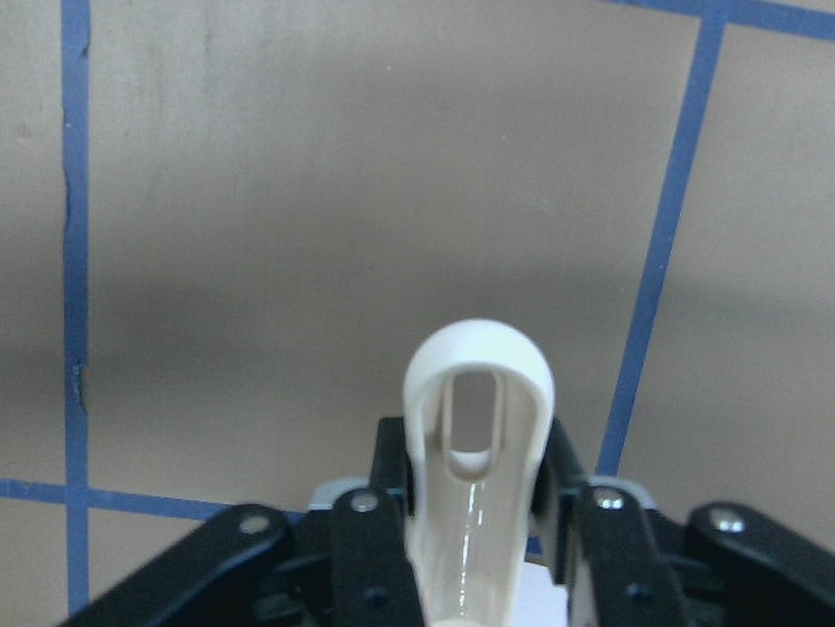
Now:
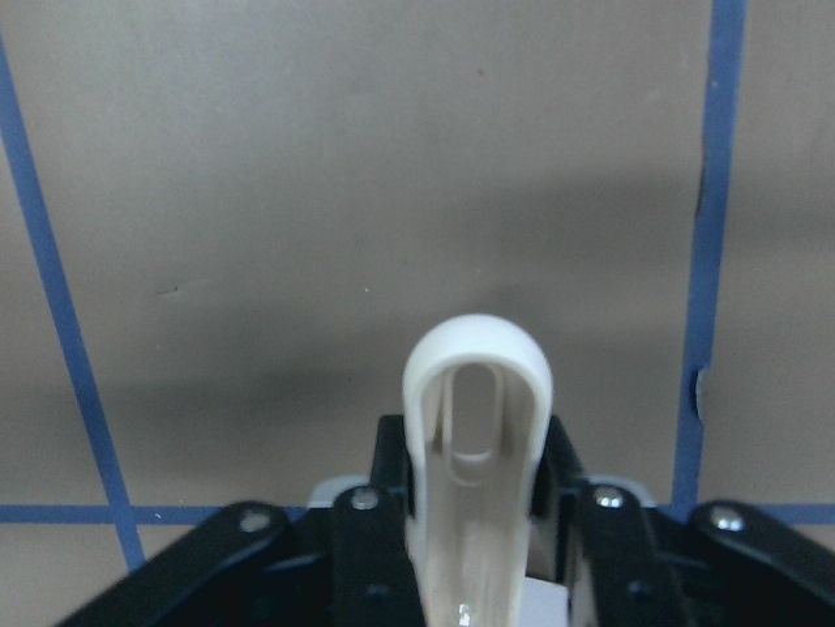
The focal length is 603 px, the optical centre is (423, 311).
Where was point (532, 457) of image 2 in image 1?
moved
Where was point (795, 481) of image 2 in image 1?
[182, 477]
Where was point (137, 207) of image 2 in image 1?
out of view
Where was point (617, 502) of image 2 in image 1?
on the gripper
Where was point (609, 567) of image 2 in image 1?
on the gripper
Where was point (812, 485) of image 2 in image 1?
[197, 483]
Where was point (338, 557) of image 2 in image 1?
on the gripper
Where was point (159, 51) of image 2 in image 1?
out of view
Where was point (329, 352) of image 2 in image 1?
out of view
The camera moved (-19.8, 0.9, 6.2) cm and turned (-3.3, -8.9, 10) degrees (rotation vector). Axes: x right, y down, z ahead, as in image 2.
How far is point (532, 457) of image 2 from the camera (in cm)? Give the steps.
Match in image 1: it moved, so can't triangulate
Depth by eye ~ 13.8 cm
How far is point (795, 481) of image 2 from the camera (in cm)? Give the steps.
Match in image 1: (182, 477)
Lens distortion: small
Without the rotation = (182, 477) rotated by (3.3, 8.9, -10) degrees = (314, 463)
Disparity in x = 314 - 795 = -481 px
Pixels from centre = 314 - 423 = -109 px
Depth = (focal length * move right - pixels from centre * move ahead) / disparity = (603 * (-19.8) - (-109) * 6.2) / (-481) = (-11939.4 - (-675.8)) / (-481) = -11263.6 / (-481) = 23.4 cm
